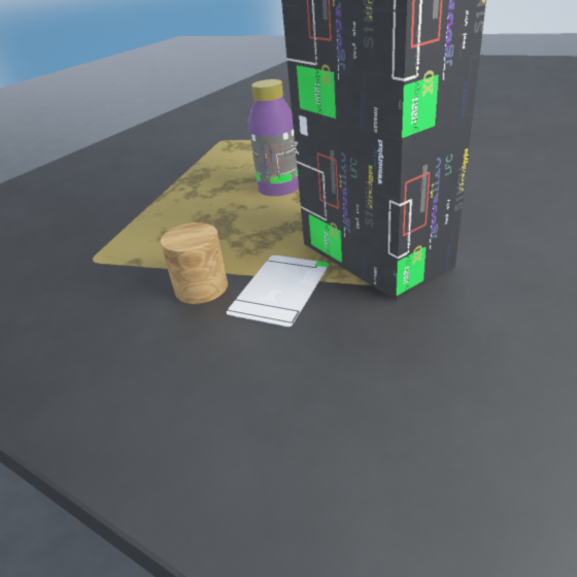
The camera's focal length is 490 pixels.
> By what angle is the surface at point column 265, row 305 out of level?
0°
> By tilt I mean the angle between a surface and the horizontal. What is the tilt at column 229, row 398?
0°
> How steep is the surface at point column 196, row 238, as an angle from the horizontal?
0°
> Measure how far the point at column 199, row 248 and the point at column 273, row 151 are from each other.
18.9 cm
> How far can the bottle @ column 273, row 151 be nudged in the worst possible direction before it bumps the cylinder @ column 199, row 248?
15.1 cm
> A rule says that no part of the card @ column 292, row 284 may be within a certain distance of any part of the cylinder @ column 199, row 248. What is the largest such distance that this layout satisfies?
1.5 cm
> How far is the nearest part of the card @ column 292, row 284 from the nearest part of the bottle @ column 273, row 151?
12.3 cm
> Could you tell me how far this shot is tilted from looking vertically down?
55°
